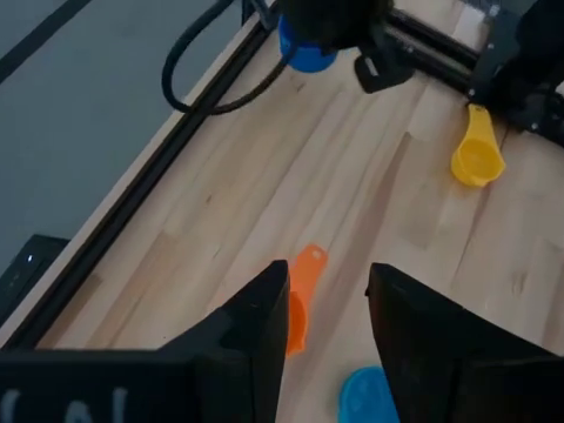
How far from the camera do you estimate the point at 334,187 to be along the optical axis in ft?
1.663

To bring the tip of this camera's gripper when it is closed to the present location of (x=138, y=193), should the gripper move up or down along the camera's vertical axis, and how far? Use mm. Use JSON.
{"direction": "up", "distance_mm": 42}

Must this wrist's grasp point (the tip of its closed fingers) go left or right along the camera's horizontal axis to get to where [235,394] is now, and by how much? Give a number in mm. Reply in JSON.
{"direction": "left", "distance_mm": 21}

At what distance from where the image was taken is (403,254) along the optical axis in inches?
19.12

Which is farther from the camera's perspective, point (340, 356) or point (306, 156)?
point (306, 156)

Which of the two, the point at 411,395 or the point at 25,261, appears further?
the point at 25,261

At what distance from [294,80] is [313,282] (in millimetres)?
303

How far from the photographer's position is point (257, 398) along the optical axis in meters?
0.064

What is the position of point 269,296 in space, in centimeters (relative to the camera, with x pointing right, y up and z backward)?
(-0.3, -1.8, -8.1)

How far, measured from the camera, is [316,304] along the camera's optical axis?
45.1 cm

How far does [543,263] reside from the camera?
505mm

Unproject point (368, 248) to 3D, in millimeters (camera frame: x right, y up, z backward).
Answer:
(111, -47, -482)

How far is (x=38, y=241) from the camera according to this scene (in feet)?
2.551

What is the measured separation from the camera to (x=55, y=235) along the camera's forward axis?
1267 mm

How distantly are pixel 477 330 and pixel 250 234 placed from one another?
1.355 feet

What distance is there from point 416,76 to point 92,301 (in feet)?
1.802

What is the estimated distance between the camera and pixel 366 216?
49.8 cm

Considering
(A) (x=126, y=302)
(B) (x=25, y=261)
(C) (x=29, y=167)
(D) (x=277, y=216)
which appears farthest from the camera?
(C) (x=29, y=167)

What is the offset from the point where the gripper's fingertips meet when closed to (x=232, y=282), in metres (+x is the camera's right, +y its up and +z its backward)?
(-0.073, -0.063, -0.339)

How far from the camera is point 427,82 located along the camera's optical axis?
590mm

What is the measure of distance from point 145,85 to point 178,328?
1330mm

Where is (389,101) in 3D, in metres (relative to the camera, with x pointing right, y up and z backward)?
(0.163, 0.166, -0.568)

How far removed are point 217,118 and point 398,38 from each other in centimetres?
32.3

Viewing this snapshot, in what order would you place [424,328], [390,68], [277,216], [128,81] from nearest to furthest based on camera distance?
[424,328], [390,68], [277,216], [128,81]

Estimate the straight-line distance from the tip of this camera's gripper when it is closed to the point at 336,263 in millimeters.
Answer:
368

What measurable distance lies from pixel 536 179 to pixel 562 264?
0.431 feet

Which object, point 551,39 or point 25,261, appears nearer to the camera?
point 551,39
